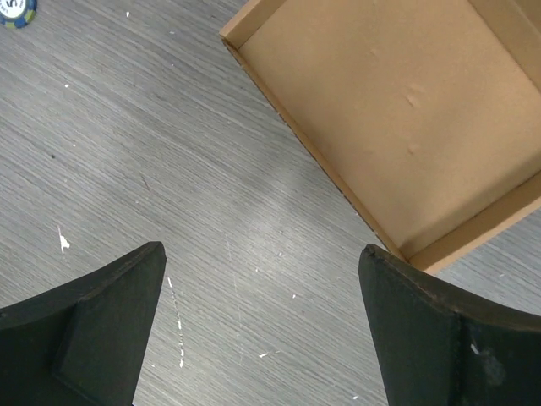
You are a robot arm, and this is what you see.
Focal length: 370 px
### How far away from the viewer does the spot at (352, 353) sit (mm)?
279 mm.

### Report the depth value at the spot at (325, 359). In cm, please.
28.4 cm.

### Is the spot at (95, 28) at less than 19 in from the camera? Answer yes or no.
Yes.

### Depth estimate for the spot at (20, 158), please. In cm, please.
29.8 cm.

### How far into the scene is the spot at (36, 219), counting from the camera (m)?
0.306 m.

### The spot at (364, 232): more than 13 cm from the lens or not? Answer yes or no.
Yes.

